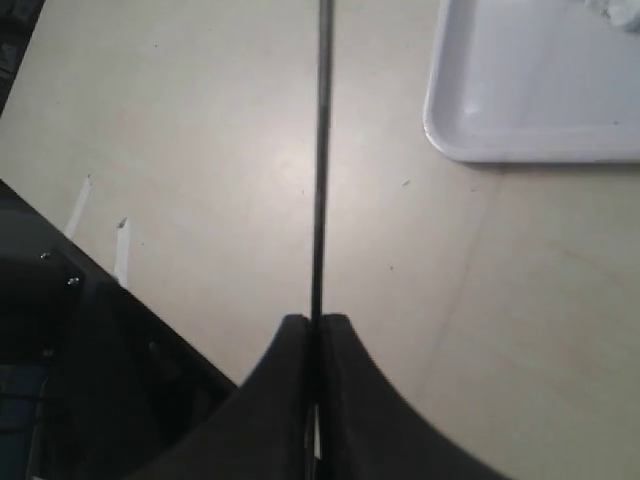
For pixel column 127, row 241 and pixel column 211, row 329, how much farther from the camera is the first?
approx. 10.0 cm
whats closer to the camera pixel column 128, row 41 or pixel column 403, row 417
pixel column 403, row 417
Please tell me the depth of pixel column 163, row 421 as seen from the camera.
approx. 36.3 cm
